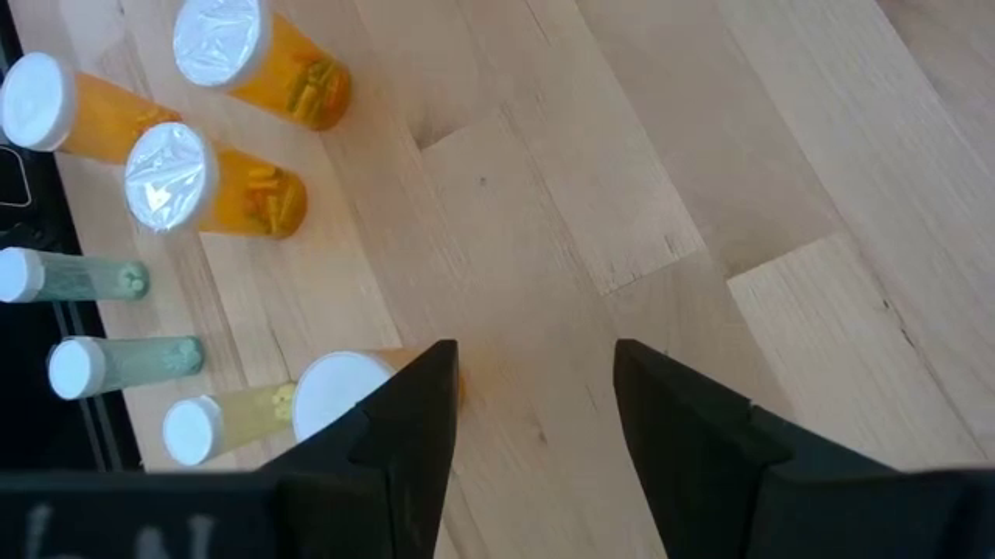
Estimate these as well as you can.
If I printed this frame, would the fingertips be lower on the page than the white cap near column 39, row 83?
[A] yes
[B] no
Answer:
A
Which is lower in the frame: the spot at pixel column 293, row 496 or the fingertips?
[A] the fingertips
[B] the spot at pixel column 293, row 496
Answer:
B
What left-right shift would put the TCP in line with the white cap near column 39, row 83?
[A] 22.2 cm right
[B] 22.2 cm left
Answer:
B
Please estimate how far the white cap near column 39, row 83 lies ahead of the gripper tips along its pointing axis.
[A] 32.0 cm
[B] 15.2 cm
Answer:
B
